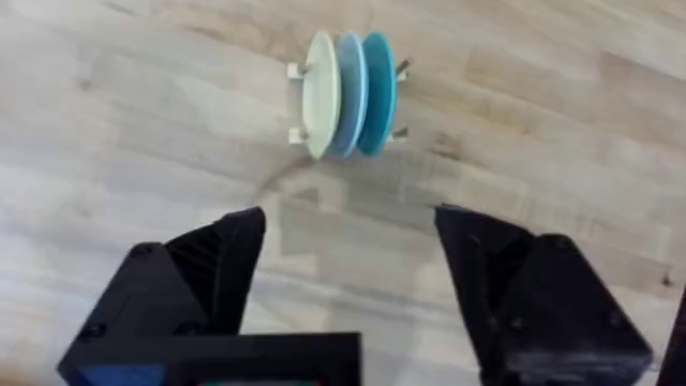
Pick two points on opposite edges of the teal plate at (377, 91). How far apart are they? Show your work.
Real span ≈ 10.3 cm
Edge pixels: (374, 154), (381, 33)
Apparent span = √((381 - 374)² + (154 - 33)²) = 121 px
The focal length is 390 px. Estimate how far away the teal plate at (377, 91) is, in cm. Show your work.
Depth = focal length · real span / apparent span = 390 · 10.3 / 121 = 33.2 cm
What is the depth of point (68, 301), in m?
0.400
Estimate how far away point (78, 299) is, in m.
0.402
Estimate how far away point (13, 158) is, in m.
0.386
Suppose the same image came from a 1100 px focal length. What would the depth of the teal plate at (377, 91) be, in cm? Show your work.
Depth = focal length · real span / apparent span = 1100 · 10.3 / 121 = 93.6 cm
